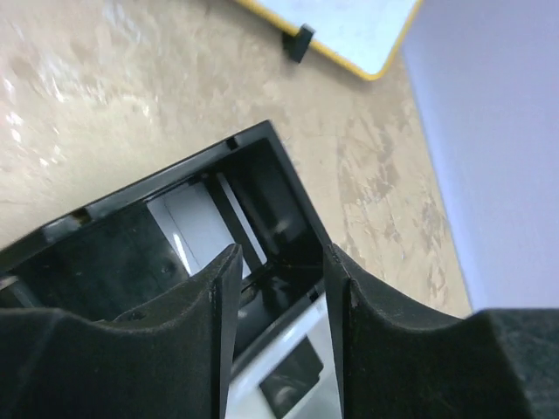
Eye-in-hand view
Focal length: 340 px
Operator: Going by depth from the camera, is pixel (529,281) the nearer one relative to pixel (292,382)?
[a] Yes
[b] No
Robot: [b] No
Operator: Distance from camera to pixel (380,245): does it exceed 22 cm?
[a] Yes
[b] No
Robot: [a] Yes
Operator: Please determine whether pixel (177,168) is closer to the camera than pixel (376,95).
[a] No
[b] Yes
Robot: [b] Yes
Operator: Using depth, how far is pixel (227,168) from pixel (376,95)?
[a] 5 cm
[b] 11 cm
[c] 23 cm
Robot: [c] 23 cm
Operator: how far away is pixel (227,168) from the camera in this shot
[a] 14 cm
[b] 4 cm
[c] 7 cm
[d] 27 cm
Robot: [d] 27 cm
